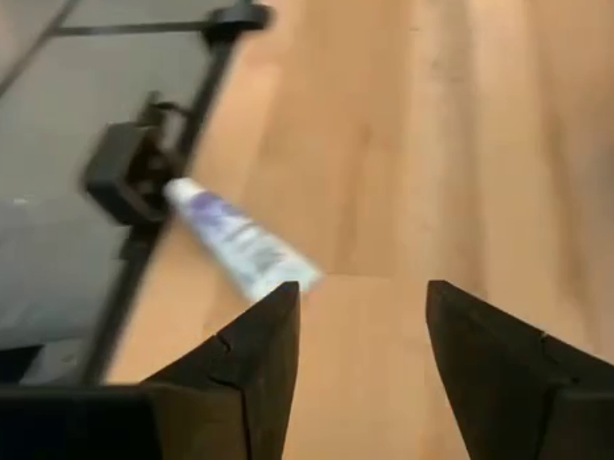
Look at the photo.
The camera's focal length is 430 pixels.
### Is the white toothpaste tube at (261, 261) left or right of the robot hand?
Left

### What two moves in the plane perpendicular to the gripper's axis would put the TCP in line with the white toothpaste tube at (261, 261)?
Left: 4.2 centimeters; down: 4.0 centimeters

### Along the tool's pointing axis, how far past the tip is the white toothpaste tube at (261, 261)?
10.7 centimeters

